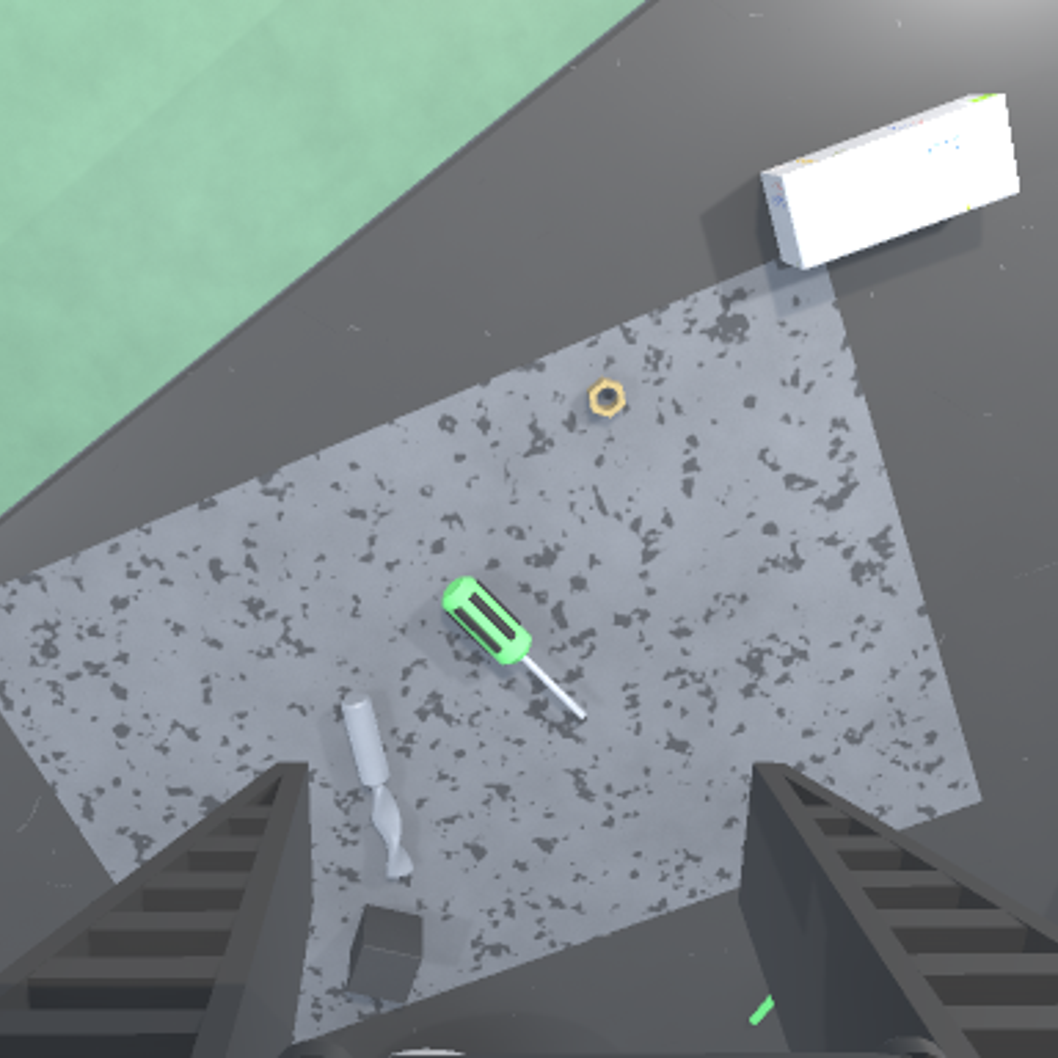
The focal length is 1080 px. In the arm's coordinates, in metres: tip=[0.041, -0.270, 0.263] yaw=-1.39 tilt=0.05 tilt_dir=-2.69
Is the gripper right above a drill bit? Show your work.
Drill bit: at (376, 778)
Going straight down, the gripper lands at: (458, 327)
Gap right in the picture ≈ -0.033 m
Gap up in the picture ≈ -0.189 m
Picture right, in the arm's axes = (cos(yaw), sin(yaw)) = (cos(-1.39), sin(-1.39)) = (0.180, -0.984)
Picture up, in the arm's axes = (-sin(yaw), cos(yaw)) = (0.984, 0.180)
Move = gap right * picture right + gap up * picture up = -0.033 * (0.180, -0.984) + (-0.189) * (0.984, 0.180) = (-0.192, -0.002) m
New position = tip + move = (0.041, -0.270) + (-0.192, -0.002) = (-0.151, -0.272) m
Length of the move = sqrt((-0.192)^2 + (-0.002)^2) = 0.192 m
Lined up (within 0.02 m)? 0.192 >= 0.02, so no
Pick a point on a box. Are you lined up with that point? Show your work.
Box: at (891, 180)
Going straight down, the gripper lands at: (458, 327)
Gap right in the picture ≈ 0.145 m
Gap up in the picture ≈ 0.056 m
Picture right, in the arm's axes = (cos(yaw), sin(yaw)) = (cos(-1.39), sin(-1.39)) = (0.180, -0.984)
Picture up, in the arm's axes = (-sin(yaw), cos(yaw)) = (0.984, 0.180)
Move = gap right * picture right + gap up * picture up = 0.145 * (0.180, -0.984) + 0.056 * (0.984, 0.180) = (0.081, -0.133) m
New position = tip + move = (0.041, -0.270) + (0.081, -0.133) = (0.122, -0.403) m
Length of the move = sqrt(0.081^2 + (-0.133)^2) = 0.156 m
Lined up (within 0.02 m)? 0.156 >= 0.02, so no
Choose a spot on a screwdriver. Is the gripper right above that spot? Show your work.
Screwdriver: at (494, 629)
Going straight down, the gripper lands at: (458, 327)
Gap right in the picture ≈ 0.015 m
Gap up in the picture ≈ -0.117 m
Picture right, in the arm's axes = (cos(yaw), sin(yaw)) = (cos(-1.39), sin(-1.39)) = (0.180, -0.984)
Picture up, in the arm's axes = (-sin(yaw), cos(yaw)) = (0.984, 0.180)
Move = gap right * picture right + gap up * picture up = 0.015 * (0.180, -0.984) + (-0.117) * (0.984, 0.180) = (-0.112, -0.036) m
New position = tip + move = (0.041, -0.270) + (-0.112, -0.036) = (-0.071, -0.306) m
Length of the move = sqrt((-0.112)^2 + (-0.036)^2) = 0.118 m
Lined up (within 0.02 m)? 0.118 >= 0.02, so no
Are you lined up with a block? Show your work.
Block: at (384, 954)
Going straight down, the gripper lands at: (458, 327)
Gap right in the picture ≈ -0.029 m
Gap up in the picture ≈ -0.270 m
Picture right, in the arm's axes = (cos(yaw), sin(yaw)) = (cos(-1.39), sin(-1.39)) = (0.180, -0.984)
Picture up, in the arm's axes = (-sin(yaw), cos(yaw)) = (0.984, 0.180)
Move = gap right * picture right + gap up * picture up = -0.029 * (0.180, -0.984) + (-0.270) * (0.984, 0.180) = (-0.271, -0.020) m
New position = tip + move = (0.041, -0.270) + (-0.271, -0.020) = (-0.230, -0.290) m
Length of the move = sqrt((-0.271)^2 + (-0.020)^2) = 0.272 m
Lined up (within 0.02 m)? 0.272 >= 0.02, so no
